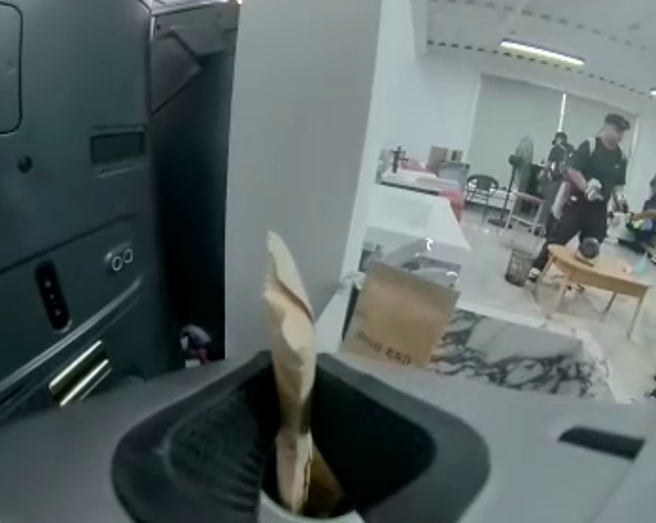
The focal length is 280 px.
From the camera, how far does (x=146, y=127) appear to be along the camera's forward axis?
359 millimetres

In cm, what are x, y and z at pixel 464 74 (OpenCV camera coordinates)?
(279.4, -357.3, 468.4)

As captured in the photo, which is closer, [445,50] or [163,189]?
[163,189]

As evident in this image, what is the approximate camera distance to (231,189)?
0.513m

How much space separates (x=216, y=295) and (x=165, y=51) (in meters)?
0.691

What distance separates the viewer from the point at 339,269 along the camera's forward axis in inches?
19.44

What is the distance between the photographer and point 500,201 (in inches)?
207.99

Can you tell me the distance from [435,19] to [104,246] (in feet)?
17.562

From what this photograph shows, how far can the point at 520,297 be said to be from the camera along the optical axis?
8.020ft

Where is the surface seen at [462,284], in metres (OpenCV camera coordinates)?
(1.256, 0.231, 2.610)

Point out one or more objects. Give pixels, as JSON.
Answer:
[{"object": "beige paper wrapper", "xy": [292, 374]}]

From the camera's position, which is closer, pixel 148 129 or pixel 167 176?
pixel 148 129

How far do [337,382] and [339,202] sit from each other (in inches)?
14.76

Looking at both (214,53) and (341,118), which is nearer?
(341,118)

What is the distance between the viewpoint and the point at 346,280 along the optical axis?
500 millimetres

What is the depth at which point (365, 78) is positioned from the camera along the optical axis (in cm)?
35.8

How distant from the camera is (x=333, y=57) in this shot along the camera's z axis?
0.358 metres

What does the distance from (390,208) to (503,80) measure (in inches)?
218.53
